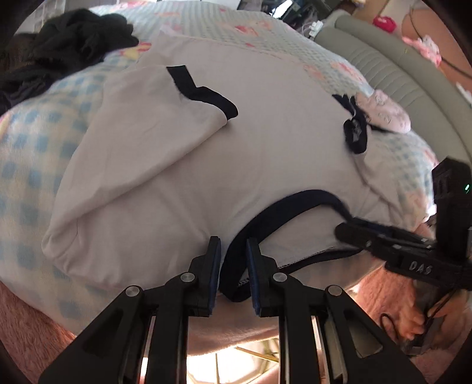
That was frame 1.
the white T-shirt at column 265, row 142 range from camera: 15.4 cm
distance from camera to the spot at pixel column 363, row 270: 16.0 cm
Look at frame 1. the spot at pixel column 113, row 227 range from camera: 8.6 cm
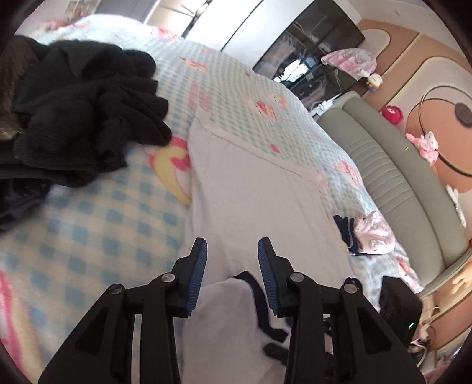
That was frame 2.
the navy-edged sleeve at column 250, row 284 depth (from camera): 15.8 cm
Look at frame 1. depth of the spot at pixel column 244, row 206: 12.4 cm
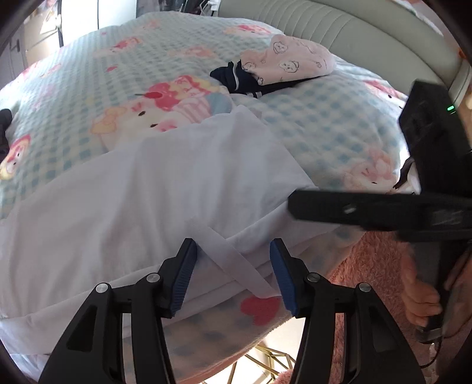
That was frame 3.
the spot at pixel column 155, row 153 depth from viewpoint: 14.7 cm
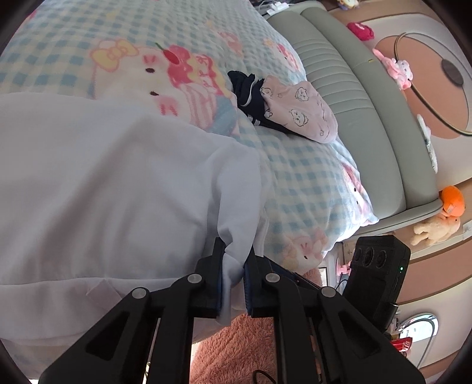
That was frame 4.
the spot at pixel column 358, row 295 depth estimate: 12.6 cm
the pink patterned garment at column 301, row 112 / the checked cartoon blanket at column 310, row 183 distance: 14.5 cm
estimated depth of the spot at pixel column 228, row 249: 9.9 cm
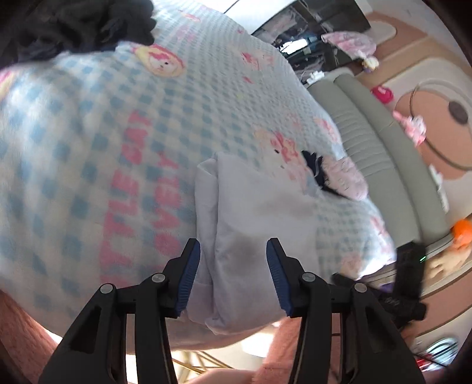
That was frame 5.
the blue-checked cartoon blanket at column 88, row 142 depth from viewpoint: 11.0 cm
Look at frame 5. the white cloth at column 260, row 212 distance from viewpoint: 17.2 cm
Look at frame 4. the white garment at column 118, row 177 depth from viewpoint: 9.5 cm
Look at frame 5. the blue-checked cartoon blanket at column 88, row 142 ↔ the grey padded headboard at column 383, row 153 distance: 120.0 cm
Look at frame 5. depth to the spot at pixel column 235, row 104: 33.8 cm
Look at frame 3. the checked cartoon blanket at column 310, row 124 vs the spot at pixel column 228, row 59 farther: the spot at pixel column 228, row 59
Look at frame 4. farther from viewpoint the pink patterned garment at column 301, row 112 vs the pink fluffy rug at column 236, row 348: the pink patterned garment
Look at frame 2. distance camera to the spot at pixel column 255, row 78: 86.4 cm
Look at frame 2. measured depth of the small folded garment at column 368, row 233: 44.9 cm
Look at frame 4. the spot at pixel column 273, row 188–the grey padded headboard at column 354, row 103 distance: 71.5 cm
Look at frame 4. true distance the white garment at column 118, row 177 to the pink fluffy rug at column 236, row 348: 28.0 cm
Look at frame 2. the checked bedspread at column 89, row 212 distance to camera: 12.7 cm
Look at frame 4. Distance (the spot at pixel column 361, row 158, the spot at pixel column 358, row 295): 64.4 cm
